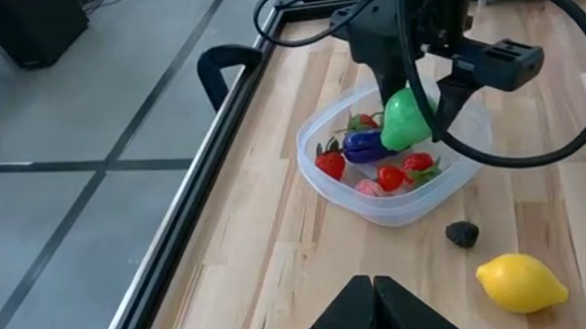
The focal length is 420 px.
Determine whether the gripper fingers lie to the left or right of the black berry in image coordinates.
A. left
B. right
A

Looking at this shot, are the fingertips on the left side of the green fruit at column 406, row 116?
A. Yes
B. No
A

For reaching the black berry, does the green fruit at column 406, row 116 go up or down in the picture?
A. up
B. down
B

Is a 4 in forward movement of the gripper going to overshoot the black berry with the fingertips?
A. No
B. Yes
A

